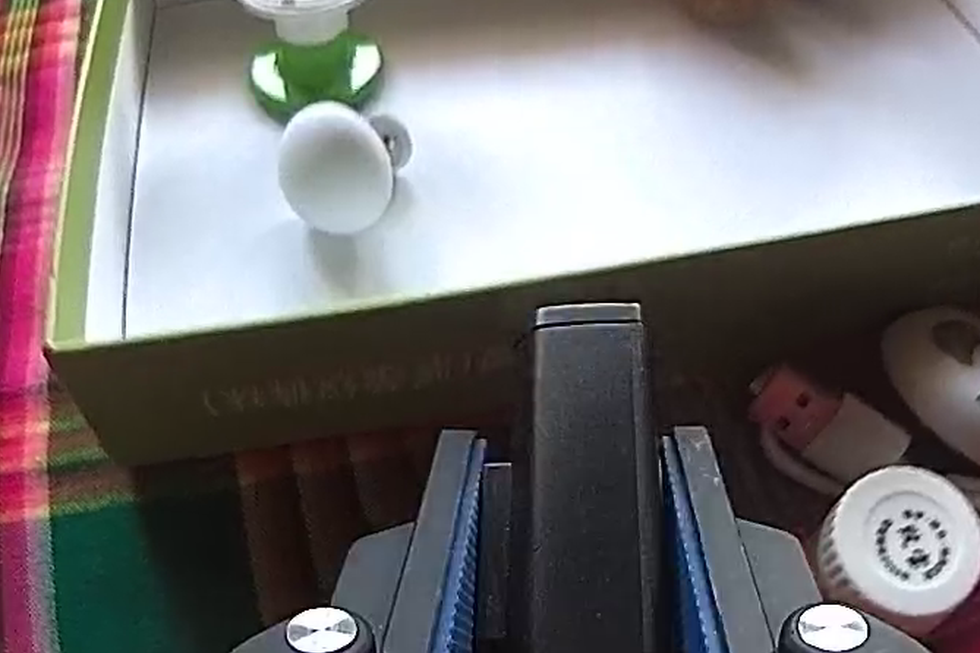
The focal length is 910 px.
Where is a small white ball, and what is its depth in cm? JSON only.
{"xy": [331, 151], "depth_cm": 16.6}
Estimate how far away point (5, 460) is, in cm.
14.0
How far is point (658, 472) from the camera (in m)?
0.105
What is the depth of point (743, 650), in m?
0.075
